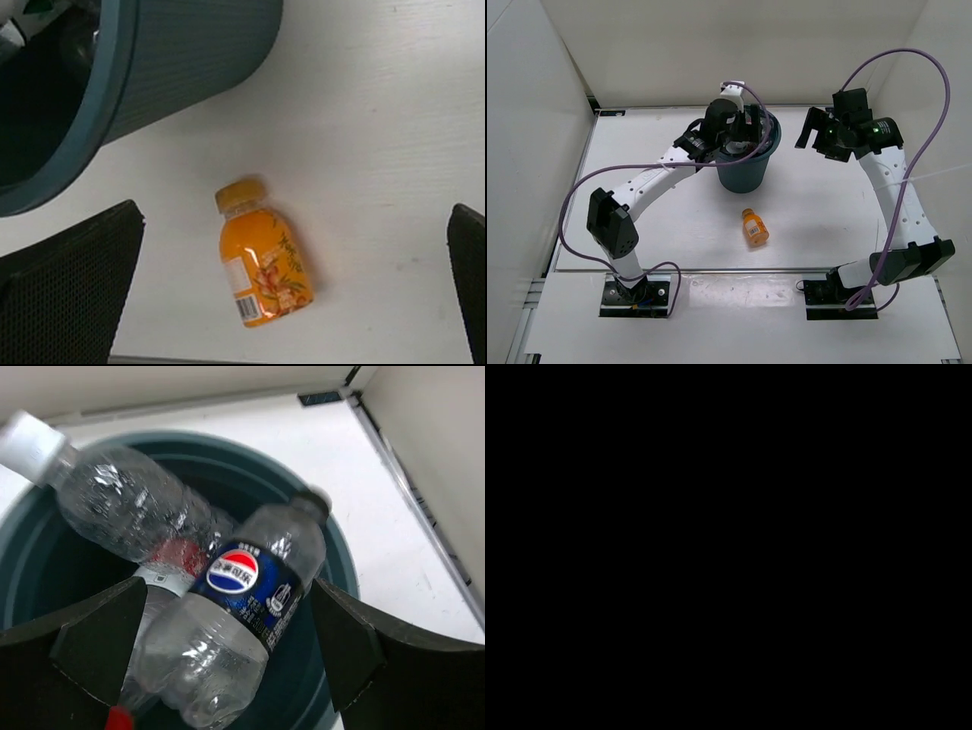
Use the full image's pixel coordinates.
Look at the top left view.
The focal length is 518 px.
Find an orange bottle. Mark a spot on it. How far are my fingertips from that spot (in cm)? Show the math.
Where the fingertips would meet: pixel (293, 211), depth ≈ 14.9 cm
Orange bottle: pixel (263, 259), depth ≈ 41.7 cm
Forward = object depth − fingertip depth = 41.7 − 14.9 = 26.8 cm
Right of the fingertips ≈ -3.6 cm
Down from the fingertips ≈ 6.8 cm
Distance = √(forward² + right² + down²) = √(26.8² + (-3.6)² + 6.8²) = 27.9 cm
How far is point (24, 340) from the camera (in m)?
0.091
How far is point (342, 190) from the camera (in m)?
0.445
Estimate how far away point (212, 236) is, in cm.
49.8
